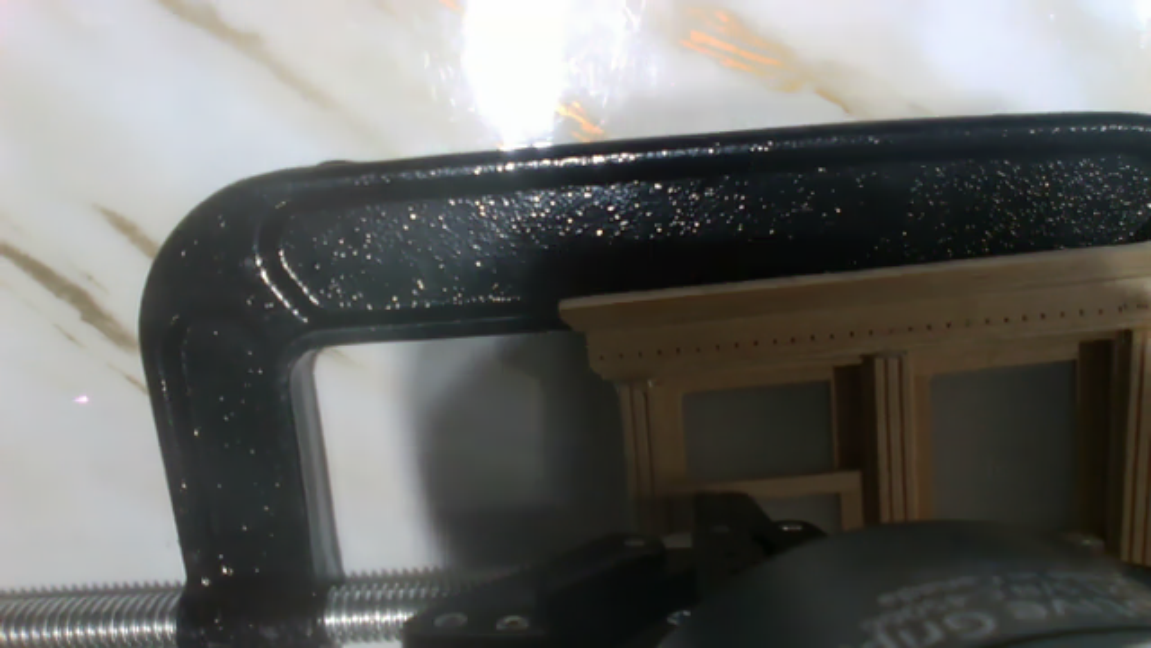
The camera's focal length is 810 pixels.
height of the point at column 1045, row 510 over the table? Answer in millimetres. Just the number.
17

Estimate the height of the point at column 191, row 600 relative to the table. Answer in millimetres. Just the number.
19

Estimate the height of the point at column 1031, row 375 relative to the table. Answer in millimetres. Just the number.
15

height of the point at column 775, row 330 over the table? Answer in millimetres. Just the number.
29

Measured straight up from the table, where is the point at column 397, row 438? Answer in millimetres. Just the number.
0

